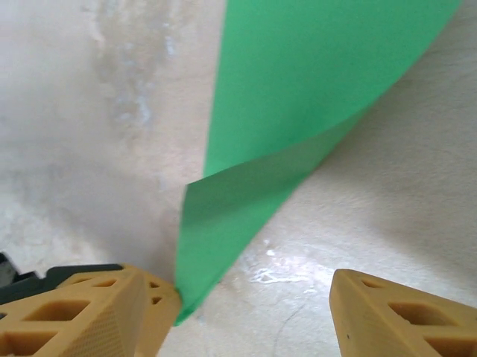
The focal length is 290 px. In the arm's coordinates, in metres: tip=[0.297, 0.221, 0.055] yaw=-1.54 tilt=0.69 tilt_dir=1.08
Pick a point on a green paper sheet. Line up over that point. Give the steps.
Green paper sheet: at (305, 65)
Where the gripper would land: (299, 240)
Gap right in the picture ≈ 0.001 m
Gap up in the picture ≈ 0.075 m
Picture right, in the arm's axes = (cos(yaw), sin(yaw)) = (cos(-1.54), sin(-1.54)) = (0.031, -1.000)
Picture up, in the arm's axes = (-sin(yaw), cos(yaw)) = (1.000, 0.031)
Move = gap right · picture right + gap up · picture up = 0.001 · (0.031, -1.000) + 0.075 · (1.000, 0.031) = (0.075, 0.001) m
Target = tip + move = (0.297, 0.221) + (0.075, 0.001) = (0.372, 0.222) m
Distance to move = √(0.075² + 0.001²) = 0.075 m
Lined up to begin with (within 0.02 m)? 0.075 ≥ 0.02, so no
